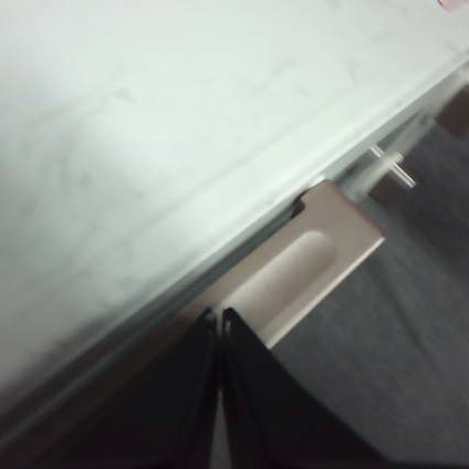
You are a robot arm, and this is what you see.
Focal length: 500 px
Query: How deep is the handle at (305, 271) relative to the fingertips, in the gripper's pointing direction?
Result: 1.9cm
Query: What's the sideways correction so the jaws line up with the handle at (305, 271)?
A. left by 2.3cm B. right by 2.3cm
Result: B.
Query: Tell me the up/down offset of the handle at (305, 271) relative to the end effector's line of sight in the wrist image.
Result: up by 0.5cm
